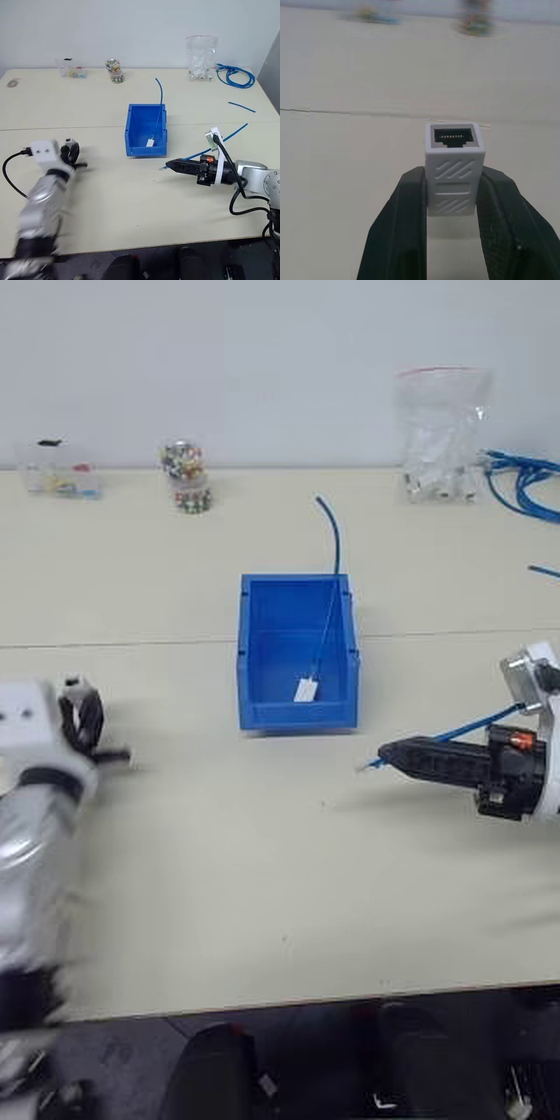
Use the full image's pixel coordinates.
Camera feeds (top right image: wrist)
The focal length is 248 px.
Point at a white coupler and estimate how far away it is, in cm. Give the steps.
Pixel: (454, 164)
Opposite edges: (424, 169), (482, 169)
Span in the image = 482 - 424 = 58 px
Physical span ≈ 1.9 cm
Depth = focal length · physical span / span in the image = 248 · 1.9 / 58 = 8.1 cm
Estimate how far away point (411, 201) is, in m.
0.070
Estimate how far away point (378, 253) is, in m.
0.059
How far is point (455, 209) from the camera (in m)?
0.096
